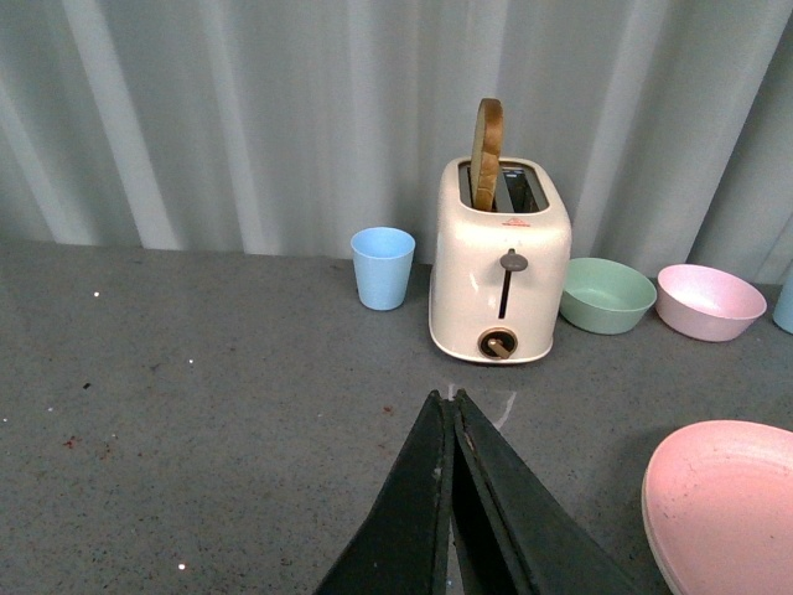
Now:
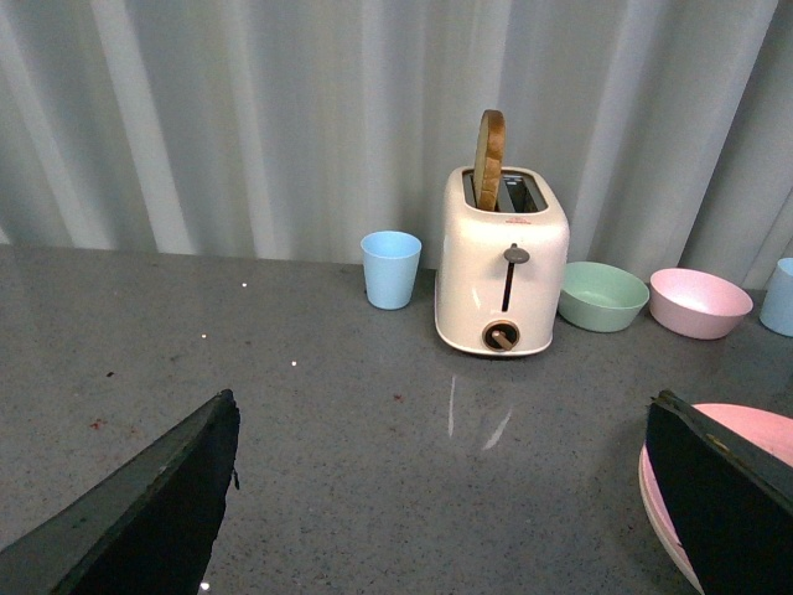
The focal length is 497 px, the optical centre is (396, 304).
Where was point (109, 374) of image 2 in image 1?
[86, 386]
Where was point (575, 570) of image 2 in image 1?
out of view
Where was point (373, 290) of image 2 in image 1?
[364, 291]
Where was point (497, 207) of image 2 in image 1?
[494, 205]
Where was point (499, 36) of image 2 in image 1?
[498, 16]
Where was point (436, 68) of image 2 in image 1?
[430, 52]
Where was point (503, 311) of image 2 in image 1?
[500, 318]
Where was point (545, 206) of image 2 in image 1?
[546, 204]
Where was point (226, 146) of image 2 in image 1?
[208, 137]
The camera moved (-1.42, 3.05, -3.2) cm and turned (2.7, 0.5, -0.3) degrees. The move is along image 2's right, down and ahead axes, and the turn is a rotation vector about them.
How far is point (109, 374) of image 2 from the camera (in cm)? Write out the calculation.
In image 1: (86, 386)
Lens distortion: small
Corrected for the turn = (86, 386) rotated by (-2.7, -0.5, 0.3) degrees = (77, 409)
Shift in y = 409 - 374 = 35 px
Pixels from centre = 409 - 304 = 105 px
Depth = (focal length * move down - pixels from centre * move ahead) / shift = (497 * 3.05 - 105 * (-3.2)) / 35 = (1515.85 - (-336)) / 35 = 1851.85 / 35 = 52.9 cm
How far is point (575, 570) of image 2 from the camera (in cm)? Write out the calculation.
In image 1: out of view, so can't triangulate
Estimated depth ~ 36.0 cm
